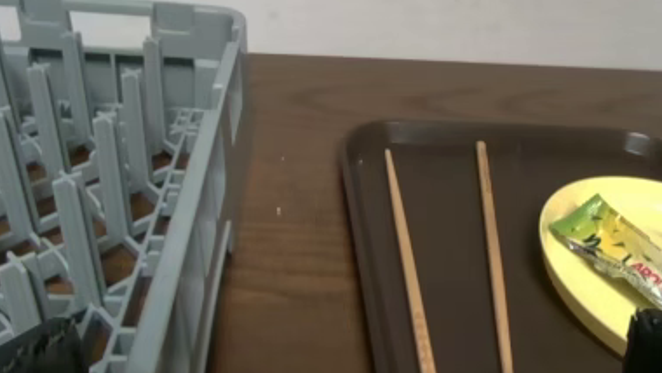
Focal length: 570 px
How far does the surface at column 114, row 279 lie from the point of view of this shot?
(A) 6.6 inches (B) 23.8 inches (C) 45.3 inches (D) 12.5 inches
D
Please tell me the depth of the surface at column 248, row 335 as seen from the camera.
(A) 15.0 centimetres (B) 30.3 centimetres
B
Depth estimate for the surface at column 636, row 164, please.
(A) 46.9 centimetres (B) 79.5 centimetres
A
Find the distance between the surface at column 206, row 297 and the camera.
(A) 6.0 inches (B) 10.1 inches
B
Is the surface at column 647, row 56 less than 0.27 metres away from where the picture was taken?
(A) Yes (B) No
B
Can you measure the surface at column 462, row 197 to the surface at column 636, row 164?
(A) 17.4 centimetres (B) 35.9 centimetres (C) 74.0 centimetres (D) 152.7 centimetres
A
